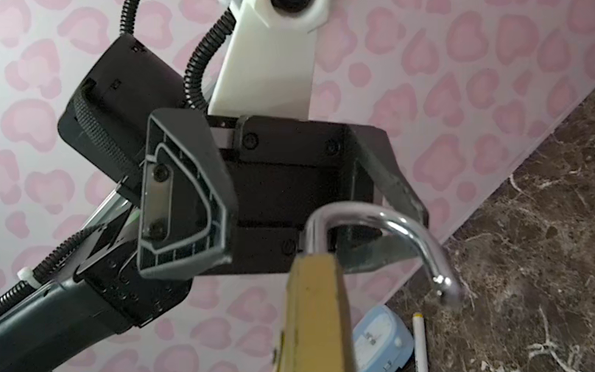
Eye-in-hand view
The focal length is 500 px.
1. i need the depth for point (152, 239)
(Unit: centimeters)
20.5 centimeters
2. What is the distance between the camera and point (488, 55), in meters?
0.732 meters
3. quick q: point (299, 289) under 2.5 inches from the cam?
no
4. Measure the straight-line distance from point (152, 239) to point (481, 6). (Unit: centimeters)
65.7 centimeters
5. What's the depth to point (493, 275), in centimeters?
64.7 centimeters
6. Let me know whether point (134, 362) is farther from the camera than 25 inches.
yes
